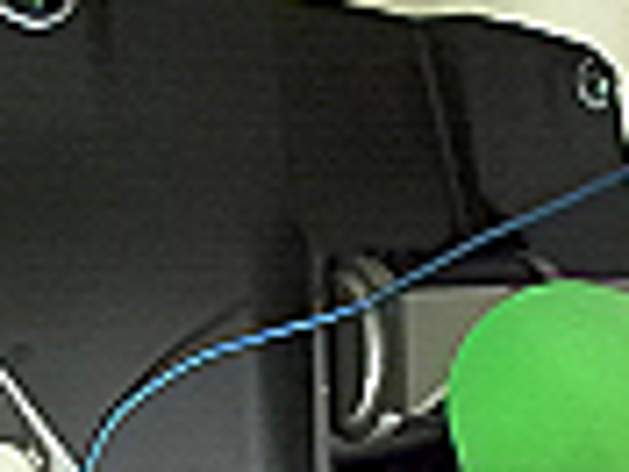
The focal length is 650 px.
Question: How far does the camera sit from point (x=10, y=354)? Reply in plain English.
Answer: Estimated at 390 millimetres.

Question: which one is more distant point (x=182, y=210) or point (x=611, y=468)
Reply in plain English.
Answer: Point (x=182, y=210) sits farther back.

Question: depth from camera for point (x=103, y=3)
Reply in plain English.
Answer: About 451 millimetres from the camera.

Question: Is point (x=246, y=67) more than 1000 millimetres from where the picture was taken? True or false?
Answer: false

